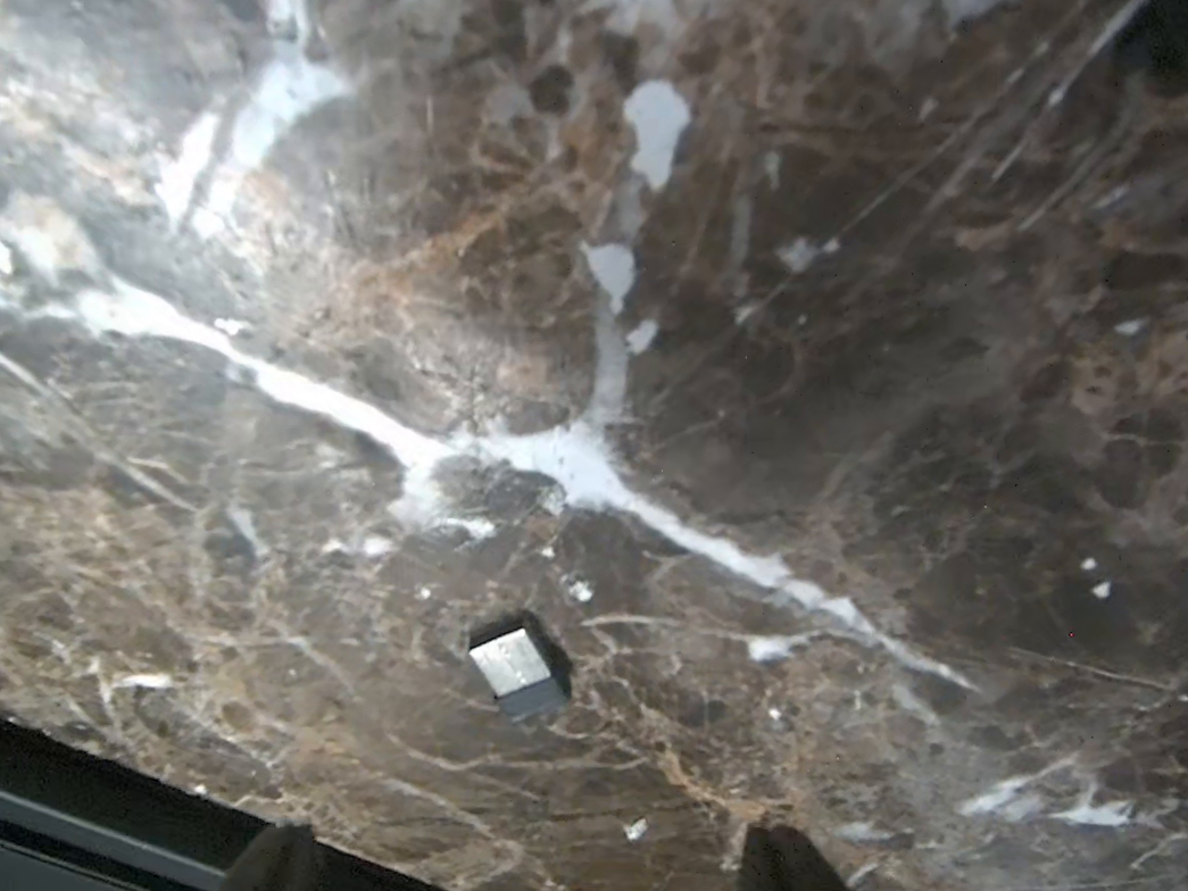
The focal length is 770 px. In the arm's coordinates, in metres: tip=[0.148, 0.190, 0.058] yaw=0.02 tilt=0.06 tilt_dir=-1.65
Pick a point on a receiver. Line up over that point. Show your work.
Receiver: pixel (515, 665)
Where the gripper would land: (528, 565)
Error right in the picture ~ -0.001 m
Error up in the picture ~ -0.019 m
Picture right, in the arm's axes = (cos(yaw), sin(yaw)) = (cos(0.02), sin(0.02)) = (1.000, 0.020)
Picture up, in the arm's axes = (-sin(yaw), cos(yaw)) = (-0.020, 1.000)
Move = error right * picture right + error up * picture up = -0.001 * (1.000, 0.020) + (-0.019) * (-0.020, 1.000) = (-0.001, -0.019) m
New position = tip + move = (0.148, 0.190) + (-0.001, -0.019) = (0.147, 0.171) m
Distance to move = sqrt((-0.001)**2 + (-0.019)**2) = 0.019 m
Lined up before moving (within 0.02 m)? 0.019 < 0.02, so yes
